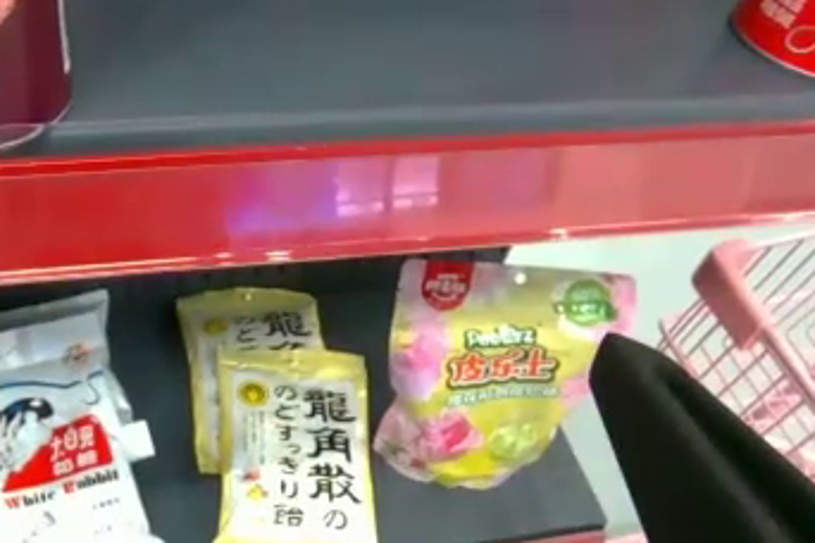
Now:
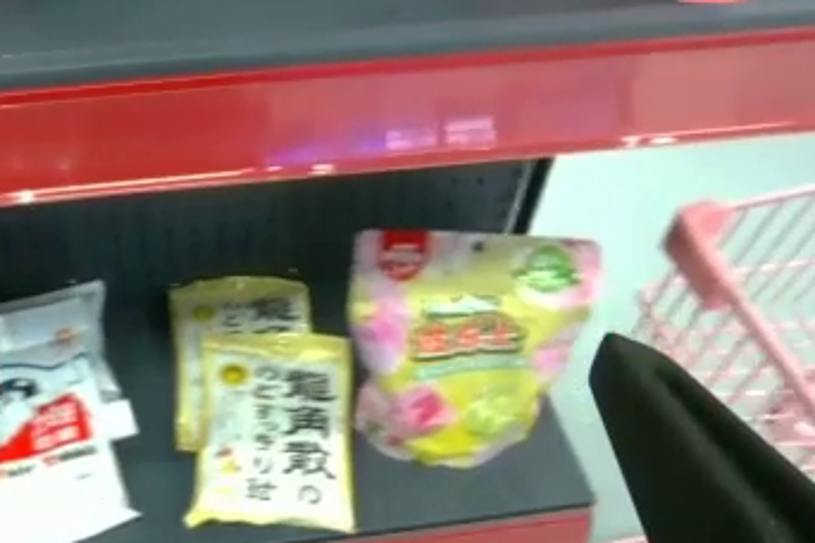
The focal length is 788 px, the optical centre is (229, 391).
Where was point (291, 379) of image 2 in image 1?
[311, 399]
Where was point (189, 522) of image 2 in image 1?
out of view
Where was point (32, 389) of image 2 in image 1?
[47, 410]
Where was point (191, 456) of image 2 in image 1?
[214, 479]
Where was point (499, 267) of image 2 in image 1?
[539, 300]
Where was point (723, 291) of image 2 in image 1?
[759, 331]
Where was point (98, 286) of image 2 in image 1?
[103, 296]
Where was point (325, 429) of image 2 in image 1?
[347, 452]
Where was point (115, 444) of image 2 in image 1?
[133, 467]
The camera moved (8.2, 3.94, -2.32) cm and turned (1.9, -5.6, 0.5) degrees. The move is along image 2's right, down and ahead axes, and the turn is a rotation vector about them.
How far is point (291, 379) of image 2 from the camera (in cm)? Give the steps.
Match in image 1: (311, 399)
Lens distortion: small
Without the rotation = (311, 399) rotated by (-1.9, 5.6, -0.5) degrees = (390, 424)
Shift in x = 390 − 291 = 99 px
Pixels from centre = 390 − 229 = 161 px
Depth = (focal length × move right − pixels from centre × move ahead) ÷ shift = (788 × 8.2 − 161 × (-2.32)) ÷ 99 = (6461.6 − (-373.52)) ÷ 99 = 6835.12 ÷ 99 = 69.0 cm
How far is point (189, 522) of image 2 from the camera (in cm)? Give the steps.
Match in image 1: out of view, so can't triangulate
Depth ≈ 63.3 cm
